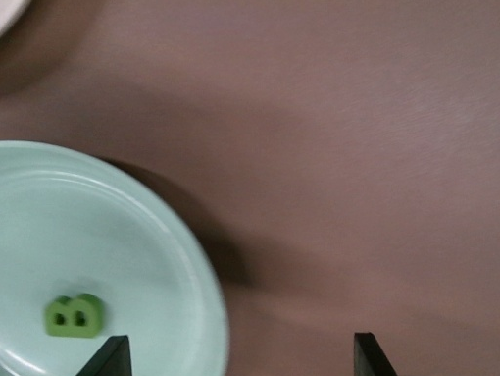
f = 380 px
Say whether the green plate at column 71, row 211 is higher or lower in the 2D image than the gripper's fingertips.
Higher.
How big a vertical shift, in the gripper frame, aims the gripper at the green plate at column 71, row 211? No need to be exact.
0.05 m up.
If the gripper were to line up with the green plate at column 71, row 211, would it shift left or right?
Left.
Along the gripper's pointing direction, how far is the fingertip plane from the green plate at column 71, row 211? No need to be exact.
0.05 m.
